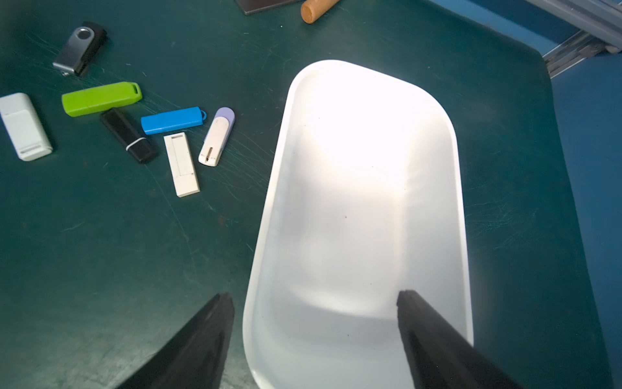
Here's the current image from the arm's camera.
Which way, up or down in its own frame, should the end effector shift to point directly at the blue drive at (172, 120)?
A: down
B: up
B
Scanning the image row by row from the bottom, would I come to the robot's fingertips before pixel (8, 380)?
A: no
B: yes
A
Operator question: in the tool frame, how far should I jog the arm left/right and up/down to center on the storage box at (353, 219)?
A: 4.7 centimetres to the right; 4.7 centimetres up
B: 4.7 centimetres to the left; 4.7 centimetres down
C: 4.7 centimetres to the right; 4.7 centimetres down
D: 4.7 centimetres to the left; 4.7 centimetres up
C
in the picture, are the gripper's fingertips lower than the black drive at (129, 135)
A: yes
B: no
A
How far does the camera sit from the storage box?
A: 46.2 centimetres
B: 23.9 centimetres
B
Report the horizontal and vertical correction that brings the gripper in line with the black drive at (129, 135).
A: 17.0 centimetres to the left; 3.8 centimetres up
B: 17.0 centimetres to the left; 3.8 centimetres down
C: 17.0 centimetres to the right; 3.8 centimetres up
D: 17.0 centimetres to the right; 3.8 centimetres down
A
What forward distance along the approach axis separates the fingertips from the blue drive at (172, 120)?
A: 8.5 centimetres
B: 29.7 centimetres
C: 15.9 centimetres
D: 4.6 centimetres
C
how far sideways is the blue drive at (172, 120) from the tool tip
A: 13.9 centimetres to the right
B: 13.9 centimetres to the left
B
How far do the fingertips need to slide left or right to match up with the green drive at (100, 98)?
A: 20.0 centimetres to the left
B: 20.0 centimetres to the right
A
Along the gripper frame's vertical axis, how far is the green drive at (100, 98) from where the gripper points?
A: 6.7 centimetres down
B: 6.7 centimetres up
B
